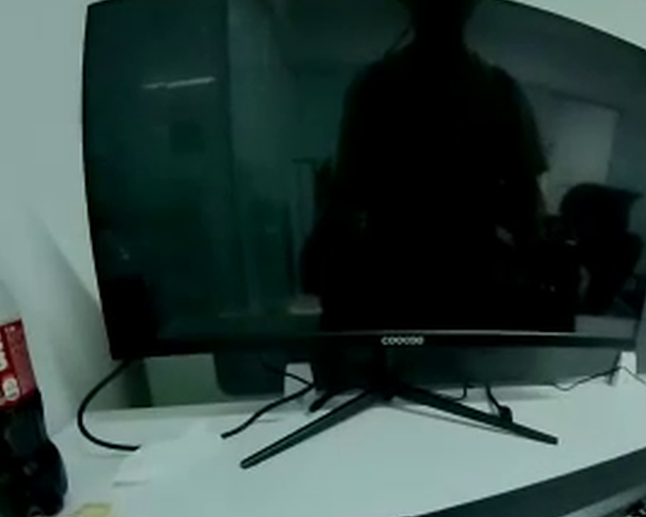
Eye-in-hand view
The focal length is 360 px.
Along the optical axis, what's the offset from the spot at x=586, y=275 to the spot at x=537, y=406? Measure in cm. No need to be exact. 6 centimeters.
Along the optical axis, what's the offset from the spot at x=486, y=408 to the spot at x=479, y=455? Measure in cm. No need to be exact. -11 centimeters.
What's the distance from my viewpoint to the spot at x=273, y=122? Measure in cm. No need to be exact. 36 centimeters.
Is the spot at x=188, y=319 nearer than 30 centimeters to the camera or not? No.
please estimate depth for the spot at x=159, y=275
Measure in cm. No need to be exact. 37 centimeters.
